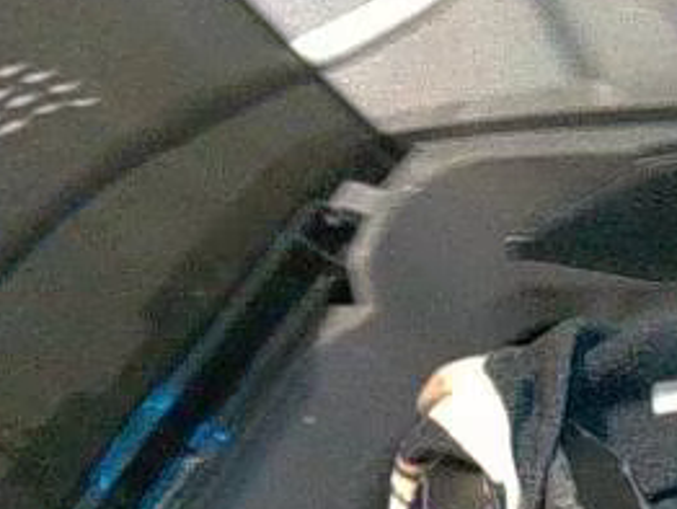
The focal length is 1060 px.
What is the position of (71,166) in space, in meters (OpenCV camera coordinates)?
(-0.100, -0.032, 0.397)

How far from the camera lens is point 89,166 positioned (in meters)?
0.400

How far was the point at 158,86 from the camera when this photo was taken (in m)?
0.414

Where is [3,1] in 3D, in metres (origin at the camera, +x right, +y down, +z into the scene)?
(-0.120, -0.090, 0.384)

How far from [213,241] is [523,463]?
0.336 m

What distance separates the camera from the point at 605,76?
0.771 meters

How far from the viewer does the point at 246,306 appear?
16.68 inches

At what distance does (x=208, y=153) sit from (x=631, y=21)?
0.472 m

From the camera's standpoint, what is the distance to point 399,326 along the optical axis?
0.422m

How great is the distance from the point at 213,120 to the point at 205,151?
0.043 feet

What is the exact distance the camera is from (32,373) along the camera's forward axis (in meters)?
0.387

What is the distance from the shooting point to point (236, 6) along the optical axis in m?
0.432

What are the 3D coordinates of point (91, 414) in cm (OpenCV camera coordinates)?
(-9.4, 6.2, 39.9)

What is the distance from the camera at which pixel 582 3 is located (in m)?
0.760

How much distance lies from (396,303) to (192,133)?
0.106m

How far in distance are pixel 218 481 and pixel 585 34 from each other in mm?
491

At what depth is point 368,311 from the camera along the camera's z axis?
42.7 centimetres
